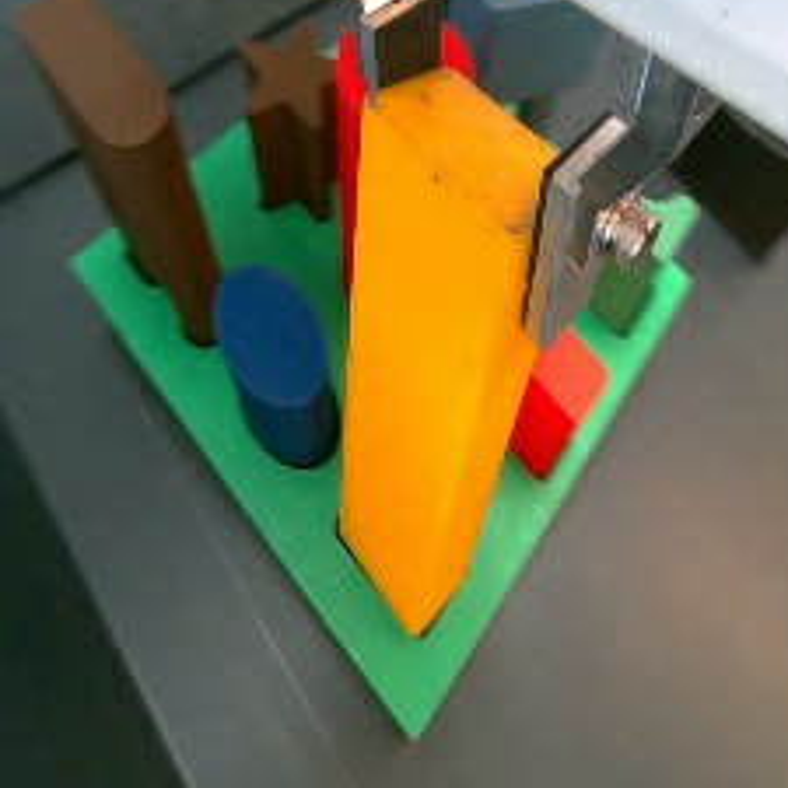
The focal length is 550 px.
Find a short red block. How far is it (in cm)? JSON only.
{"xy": [565, 383], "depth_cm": 22.3}
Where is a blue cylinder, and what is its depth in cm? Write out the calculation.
Location: (267, 334)
Edge pixels: (235, 381), (325, 351)
Span in pixels = √((325 − 235)² + (381 − 351)²) = 95 px
Physical span ≈ 3.5 cm
Depth = focal length × physical span ÷ span in pixels = 550 × 3.5 ÷ 95 = 20.3 cm
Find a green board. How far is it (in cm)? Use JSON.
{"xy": [295, 513], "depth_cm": 24.6}
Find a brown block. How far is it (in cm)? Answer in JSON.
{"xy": [117, 110], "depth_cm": 18.9}
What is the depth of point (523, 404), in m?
0.238
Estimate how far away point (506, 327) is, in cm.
13.5
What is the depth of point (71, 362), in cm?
29.9
